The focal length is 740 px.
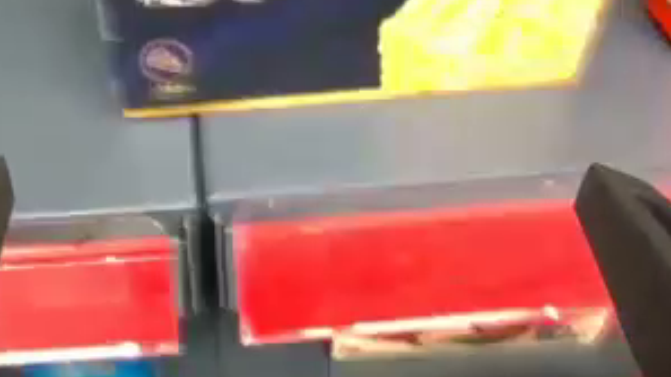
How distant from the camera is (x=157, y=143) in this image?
0.786 feet

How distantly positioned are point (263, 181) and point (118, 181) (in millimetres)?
46

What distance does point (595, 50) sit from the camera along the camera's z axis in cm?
28.1

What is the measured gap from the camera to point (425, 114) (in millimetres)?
252

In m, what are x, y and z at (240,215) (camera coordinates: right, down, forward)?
(-0.029, 0.008, 0.221)

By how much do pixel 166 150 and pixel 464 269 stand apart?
0.102 meters

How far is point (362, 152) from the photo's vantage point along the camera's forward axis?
0.781 ft

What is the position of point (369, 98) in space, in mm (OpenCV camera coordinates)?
(11, -31, 256)

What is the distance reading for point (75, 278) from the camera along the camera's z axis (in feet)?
0.711

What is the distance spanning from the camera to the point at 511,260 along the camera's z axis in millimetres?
236

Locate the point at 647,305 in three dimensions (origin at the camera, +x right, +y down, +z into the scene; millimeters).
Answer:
(43, 17, 109)

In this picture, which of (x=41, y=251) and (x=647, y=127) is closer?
(x=41, y=251)

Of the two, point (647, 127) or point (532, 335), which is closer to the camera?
point (647, 127)

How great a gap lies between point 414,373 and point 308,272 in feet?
1.438

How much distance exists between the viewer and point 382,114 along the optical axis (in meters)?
0.251

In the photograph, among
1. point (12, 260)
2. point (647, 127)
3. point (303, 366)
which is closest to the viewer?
point (12, 260)

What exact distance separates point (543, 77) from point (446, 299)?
0.279 ft

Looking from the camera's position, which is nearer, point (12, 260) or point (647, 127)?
point (12, 260)

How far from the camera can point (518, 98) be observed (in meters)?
0.260

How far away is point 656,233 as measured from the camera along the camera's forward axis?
109 mm

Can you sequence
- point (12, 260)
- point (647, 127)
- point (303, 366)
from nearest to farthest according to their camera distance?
point (12, 260) < point (647, 127) < point (303, 366)

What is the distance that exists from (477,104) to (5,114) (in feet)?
0.534

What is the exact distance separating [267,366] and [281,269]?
42.6 centimetres
